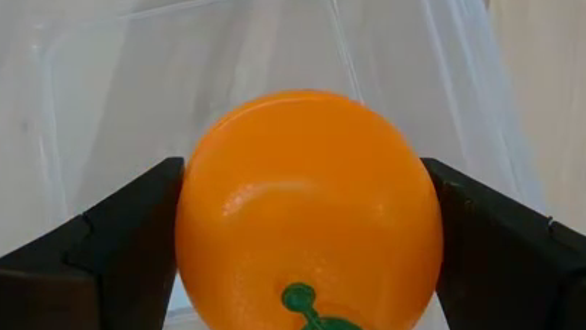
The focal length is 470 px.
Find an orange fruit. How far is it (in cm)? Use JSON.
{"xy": [308, 223], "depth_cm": 7.8}
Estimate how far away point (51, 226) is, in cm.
18.0
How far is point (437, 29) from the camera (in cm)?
12.6
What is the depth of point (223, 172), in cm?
8.4
